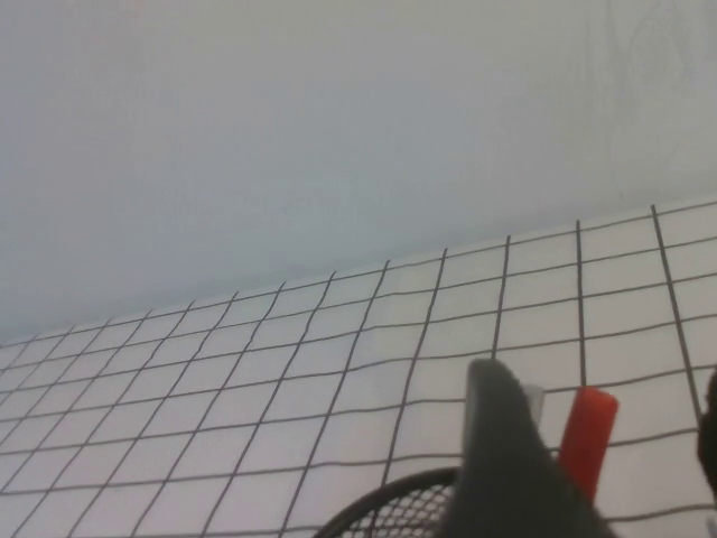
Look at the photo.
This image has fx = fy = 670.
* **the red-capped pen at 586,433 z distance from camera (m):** 0.148
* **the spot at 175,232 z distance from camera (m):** 0.591
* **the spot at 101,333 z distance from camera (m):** 0.646
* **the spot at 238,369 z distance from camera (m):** 0.488
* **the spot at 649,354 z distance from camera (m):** 0.348
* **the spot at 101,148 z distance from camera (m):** 0.563
